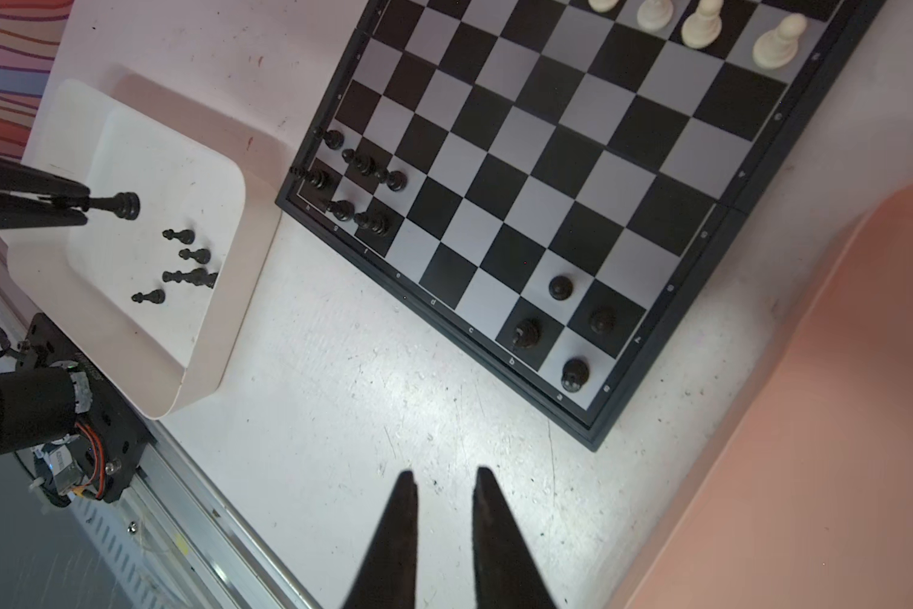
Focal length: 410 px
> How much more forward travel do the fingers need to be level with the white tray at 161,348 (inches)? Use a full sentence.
The approach depth from the fingertips to the white tray at 161,348 is about 8.8 in.
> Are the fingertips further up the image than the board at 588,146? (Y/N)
N.
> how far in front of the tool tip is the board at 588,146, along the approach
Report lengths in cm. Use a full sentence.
Along the gripper's pointing direction, the board at 588,146 lies ahead of the fingertips by 15.0 cm.
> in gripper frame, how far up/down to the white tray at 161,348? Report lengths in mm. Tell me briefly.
It's 135 mm down in the gripper's frame.
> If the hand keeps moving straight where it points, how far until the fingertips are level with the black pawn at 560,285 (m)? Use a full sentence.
Counting only the direction the gripper points, the black pawn at 560,285 is ahead of the jaw tips by 0.119 m.
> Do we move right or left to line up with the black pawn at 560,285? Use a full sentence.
For alignment with the black pawn at 560,285, the direction of travel is right.
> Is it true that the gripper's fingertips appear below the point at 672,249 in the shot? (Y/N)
Y.
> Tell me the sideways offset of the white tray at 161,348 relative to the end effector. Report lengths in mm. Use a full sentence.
The left/right gap between the gripper fingers and the white tray at 161,348 measures 239 mm to the left.
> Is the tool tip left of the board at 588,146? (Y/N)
Y
